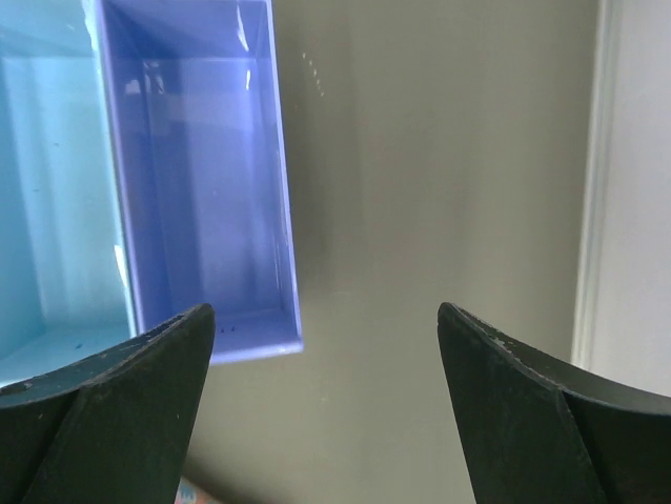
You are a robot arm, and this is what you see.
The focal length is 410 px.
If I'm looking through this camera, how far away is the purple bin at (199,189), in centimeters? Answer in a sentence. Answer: In this image, the depth of the purple bin at (199,189) is roughly 25.7 centimeters.
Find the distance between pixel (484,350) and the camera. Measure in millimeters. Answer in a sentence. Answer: The z-distance from the camera to pixel (484,350) is 104 millimeters.
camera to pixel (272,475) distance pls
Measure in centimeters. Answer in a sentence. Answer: Looking through the camera, pixel (272,475) is about 28.0 centimeters away.
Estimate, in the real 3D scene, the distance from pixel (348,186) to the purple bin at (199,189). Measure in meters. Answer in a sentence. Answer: The segment joining pixel (348,186) and the purple bin at (199,189) has a length of 0.096 meters.
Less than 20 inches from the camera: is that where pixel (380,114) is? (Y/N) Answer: Y
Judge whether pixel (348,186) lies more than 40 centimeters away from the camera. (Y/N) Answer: N
